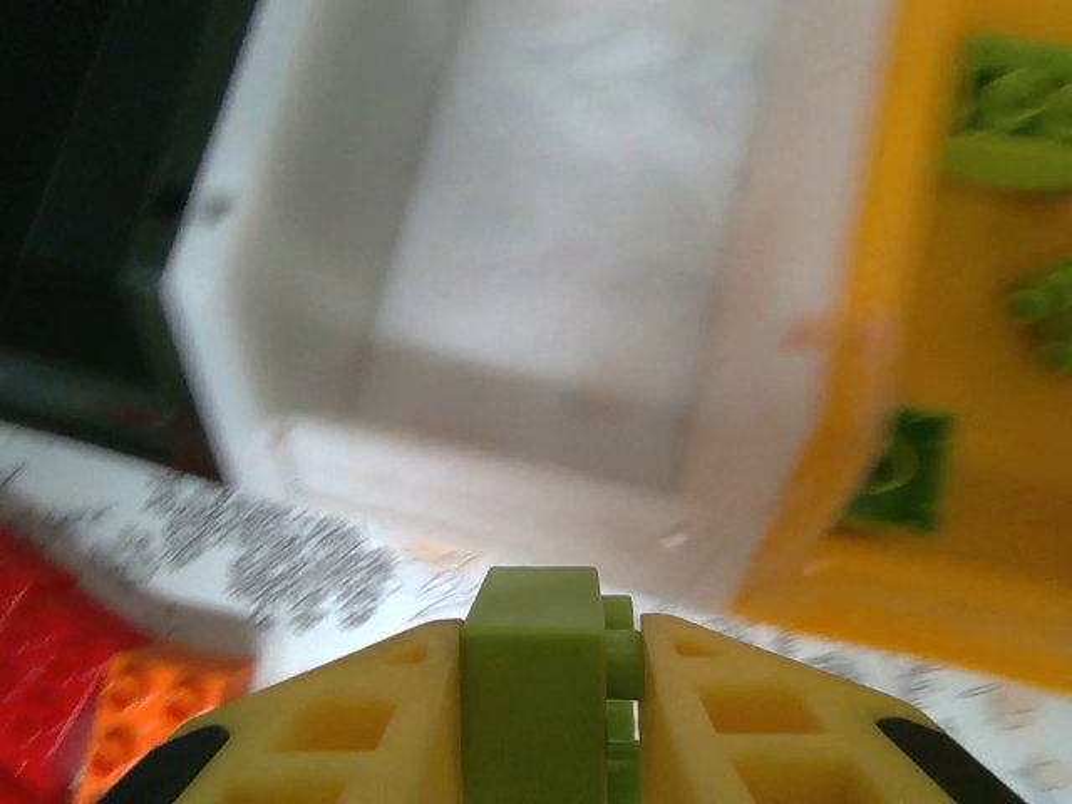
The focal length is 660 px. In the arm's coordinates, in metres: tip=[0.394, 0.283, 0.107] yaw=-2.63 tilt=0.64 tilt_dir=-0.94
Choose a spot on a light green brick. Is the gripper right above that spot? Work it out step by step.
Light green brick: pixel (531, 644)
Spot straight below the gripper: (549, 650)
Gap right in the image ≈ -0.002 m
Gap up in the image ≈ 0.002 m
Image right, in the arm's axes = (cos(yaw), sin(yaw)) = (cos(-2.63), sin(-2.63)) = (-0.872, -0.490)
Image up, in the arm's axes = (-sin(yaw), cos(yaw)) = (0.490, -0.872)
Move = gap right × image right + gap up × image up = -0.002 × (-0.872, -0.490) + 0.002 × (0.490, -0.872) = (0.003, -0.001) m
Target = tip + move = (0.394, 0.283) + (0.003, -0.001) = (0.397, 0.282) m
Distance to move = √(0.003² + (-0.001)²) = 0.003 m
Lined up (within 0.02 m)? 0.003 < 0.02, so yes
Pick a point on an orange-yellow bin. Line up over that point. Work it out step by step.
Orange-yellow bin: pixel (873, 335)
Spot straight below the gripper: (549, 650)
Gap right in the image ≈ 0.054 m
Gap up in the image ≈ 0.048 m
Image right, in the arm's axes = (cos(yaw), sin(yaw)) = (cos(-2.63), sin(-2.63)) = (-0.872, -0.490)
Image up, in the arm's axes = (-sin(yaw), cos(yaw)) = (0.490, -0.872)
Move = gap right × image right + gap up × image up = 0.054 × (-0.872, -0.490) + 0.048 × (0.490, -0.872) = (-0.024, -0.068) m
Target = tip + move = (0.394, 0.283) + (-0.024, -0.068) = (0.370, 0.215) m
Distance to move = √((-0.024)² + (-0.068)²) = 0.072 m
Lined up before moving (within 0.02 m)? 0.072 ≥ 0.02, so no
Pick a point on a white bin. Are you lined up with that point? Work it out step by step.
White bin: pixel (453, 479)
Spot straight below the gripper: (549, 650)
Gap right in the image ≈ -0.026 m
Gap up in the image ≈ 0.028 m
Image right, in the arm's axes = (cos(yaw), sin(yaw)) = (cos(-2.63), sin(-2.63)) = (-0.872, -0.490)
Image up, in the arm's axes = (-sin(yaw), cos(yaw)) = (0.490, -0.872)
Move = gap right × image right + gap up × image up = -0.026 × (-0.872, -0.490) + 0.028 × (0.490, -0.872) = (0.036, -0.012) m
Target = tip + move = (0.394, 0.283) + (0.036, -0.012) = (0.430, 0.271) m
Distance to move = √(0.036² + (-0.012)²) = 0.038 m
Lined up (within 0.02 m)? 0.038 ≥ 0.02, so no
